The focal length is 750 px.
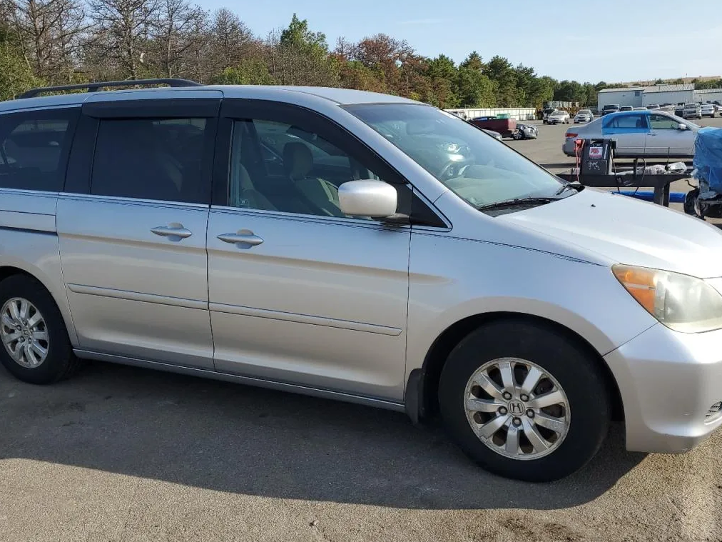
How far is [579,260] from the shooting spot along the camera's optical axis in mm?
3257

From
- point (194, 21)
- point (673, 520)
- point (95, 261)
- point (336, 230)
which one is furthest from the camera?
point (194, 21)

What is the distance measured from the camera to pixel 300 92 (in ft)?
13.6

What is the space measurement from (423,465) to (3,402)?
2.79m

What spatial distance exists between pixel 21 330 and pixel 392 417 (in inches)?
99.8

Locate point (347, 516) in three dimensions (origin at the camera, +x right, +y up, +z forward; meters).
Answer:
(-0.06, -1.08, 3.28)

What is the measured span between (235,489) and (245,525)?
34 cm

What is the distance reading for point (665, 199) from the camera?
32.7 feet

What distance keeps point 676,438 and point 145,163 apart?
10.5 feet

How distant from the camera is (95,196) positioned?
4518 millimetres

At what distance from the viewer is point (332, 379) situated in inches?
152

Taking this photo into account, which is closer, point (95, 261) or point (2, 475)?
point (2, 475)

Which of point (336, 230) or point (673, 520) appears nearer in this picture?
point (673, 520)

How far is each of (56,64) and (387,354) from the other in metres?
42.0

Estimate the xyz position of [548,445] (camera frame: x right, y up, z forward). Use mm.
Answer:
(852, -792, 3386)

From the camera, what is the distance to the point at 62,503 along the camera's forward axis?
3481 millimetres

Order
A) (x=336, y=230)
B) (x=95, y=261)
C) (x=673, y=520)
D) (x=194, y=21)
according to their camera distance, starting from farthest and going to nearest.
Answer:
(x=194, y=21), (x=95, y=261), (x=336, y=230), (x=673, y=520)

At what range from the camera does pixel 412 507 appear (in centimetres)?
334

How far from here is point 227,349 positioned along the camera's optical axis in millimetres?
4143

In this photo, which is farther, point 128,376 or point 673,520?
point 128,376

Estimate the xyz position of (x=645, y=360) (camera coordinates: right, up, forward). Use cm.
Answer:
(119, -38, 312)

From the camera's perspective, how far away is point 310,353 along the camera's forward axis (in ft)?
12.7

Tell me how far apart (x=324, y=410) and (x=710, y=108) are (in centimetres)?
8401
